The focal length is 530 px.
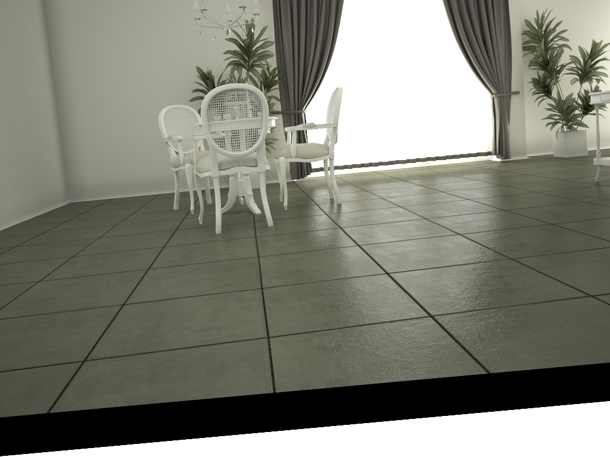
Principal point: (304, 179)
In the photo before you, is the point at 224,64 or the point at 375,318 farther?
the point at 224,64

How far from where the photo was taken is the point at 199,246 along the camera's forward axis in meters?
3.45

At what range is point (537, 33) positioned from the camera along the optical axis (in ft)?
24.0

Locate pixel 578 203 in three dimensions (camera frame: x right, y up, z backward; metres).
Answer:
(1.97, -0.18, -3.78)

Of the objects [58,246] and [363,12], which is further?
[363,12]

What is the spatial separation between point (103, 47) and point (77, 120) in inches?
40.0

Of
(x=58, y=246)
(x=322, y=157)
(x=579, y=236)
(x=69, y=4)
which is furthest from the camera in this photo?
(x=69, y=4)

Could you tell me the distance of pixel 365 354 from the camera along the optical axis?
5.32 feet

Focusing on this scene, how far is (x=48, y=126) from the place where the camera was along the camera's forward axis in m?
6.47

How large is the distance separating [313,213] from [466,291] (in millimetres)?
2329

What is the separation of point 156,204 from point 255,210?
5.87 feet

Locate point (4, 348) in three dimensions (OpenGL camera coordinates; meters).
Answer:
(-1.10, -0.62, -1.92)

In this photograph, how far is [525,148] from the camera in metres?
7.61

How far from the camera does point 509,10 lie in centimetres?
717

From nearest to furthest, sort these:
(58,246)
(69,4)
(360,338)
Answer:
(360,338) → (58,246) → (69,4)

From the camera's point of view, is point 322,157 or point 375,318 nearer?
point 375,318

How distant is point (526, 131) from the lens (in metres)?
7.91

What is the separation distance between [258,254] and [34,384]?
1575 millimetres

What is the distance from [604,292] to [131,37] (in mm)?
6352

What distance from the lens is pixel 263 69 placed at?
259 inches

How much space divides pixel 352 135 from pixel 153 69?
2.81 m

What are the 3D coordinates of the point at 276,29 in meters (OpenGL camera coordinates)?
(-0.37, 1.96, -6.90)

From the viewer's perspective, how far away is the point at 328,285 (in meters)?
2.36
